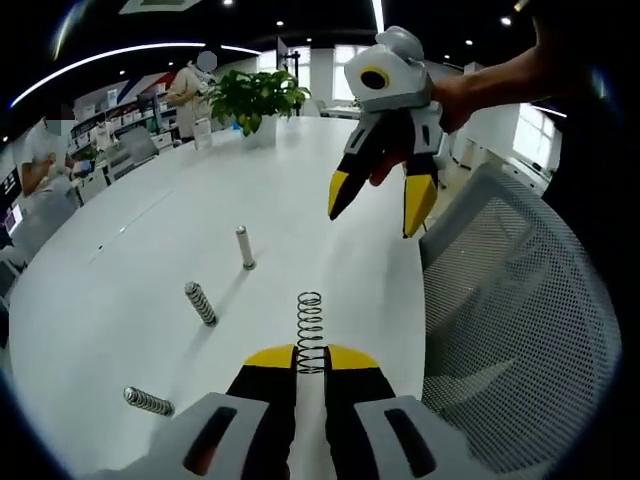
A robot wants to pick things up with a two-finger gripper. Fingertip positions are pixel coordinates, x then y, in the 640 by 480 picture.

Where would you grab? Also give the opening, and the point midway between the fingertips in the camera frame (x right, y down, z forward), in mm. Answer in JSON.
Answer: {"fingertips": [[187, 316], [217, 295]], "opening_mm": 38, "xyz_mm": [-108, 54, 178]}

